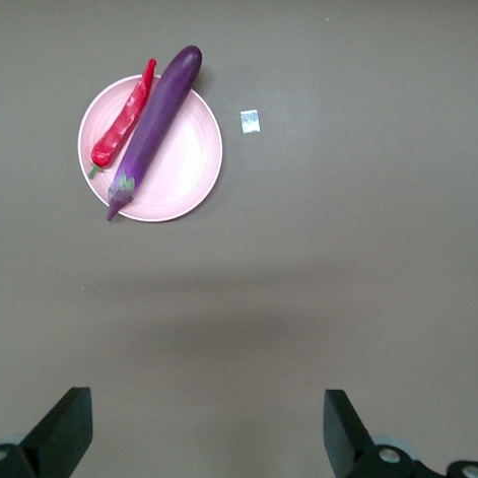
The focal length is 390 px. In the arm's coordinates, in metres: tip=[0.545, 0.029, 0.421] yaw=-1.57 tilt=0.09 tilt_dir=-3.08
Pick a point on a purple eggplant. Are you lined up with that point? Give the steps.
Purple eggplant: at (172, 90)
Going straight down, the gripper lands at: (226, 238)
Error right in the image ≈ -0.064 m
Error up in the image ≈ 0.201 m
Image right, in the arm's axes = (cos(yaw), sin(yaw)) = (cos(-1.57), sin(-1.57)) = (0.001, -1.000)
Image up, in the arm's axes = (-sin(yaw), cos(yaw)) = (1.000, 0.001)
Move = error right * image right + error up * image up = -0.064 * (0.001, -1.000) + 0.201 * (1.000, 0.001) = (0.201, 0.064) m
Target = tip + move = (0.545, 0.029) + (0.201, 0.064) = (0.746, 0.093) m
Distance to move = sqrt(0.201^2 + 0.064^2) = 0.211 m
Lined up (within 0.02 m)? 0.211 >= 0.02, so no
